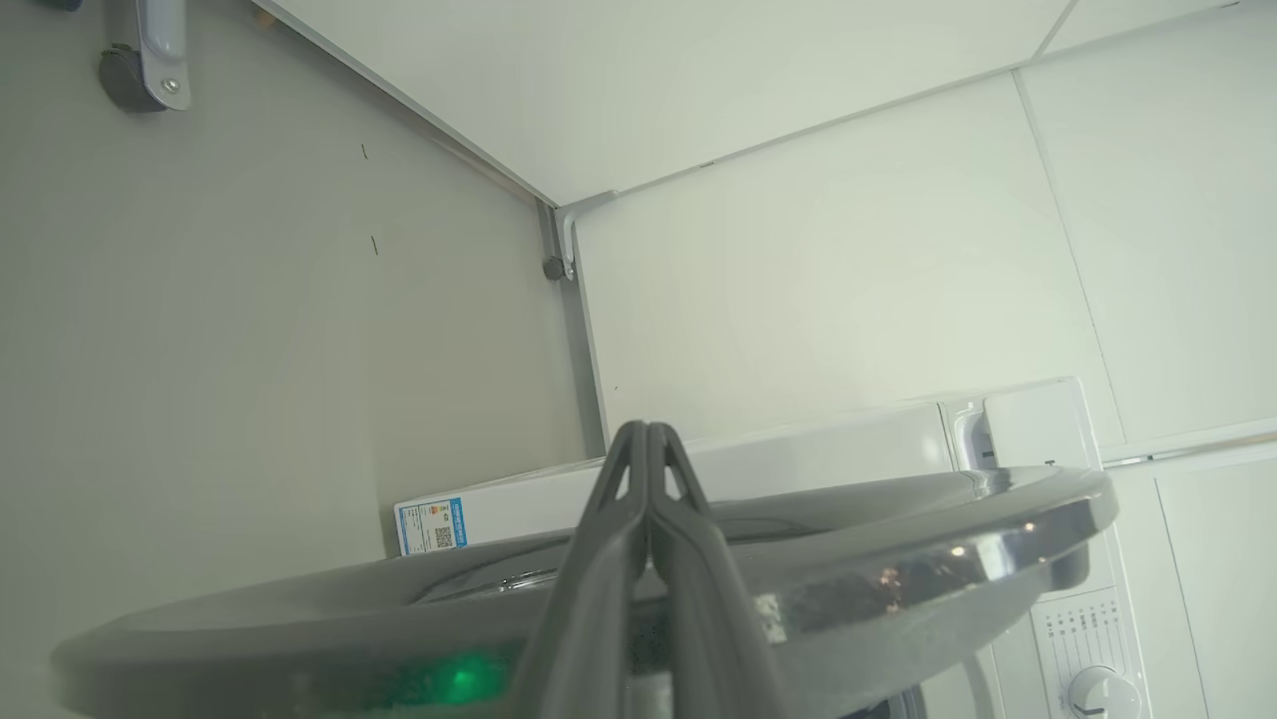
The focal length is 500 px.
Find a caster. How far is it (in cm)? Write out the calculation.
Position in the image: (122, 58)
Endpoints: (110, 48), (141, 112)
Apparent span = √((141 - 110)² + (112 - 48)²) = 71 px
Actual span ≈ 6.2 cm
Depth = focal length × actual span / apparent span = 500 × 6.2 / 71 = 43.7 cm
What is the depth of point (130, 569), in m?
0.388
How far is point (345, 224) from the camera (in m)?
0.713
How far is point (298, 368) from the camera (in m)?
0.589
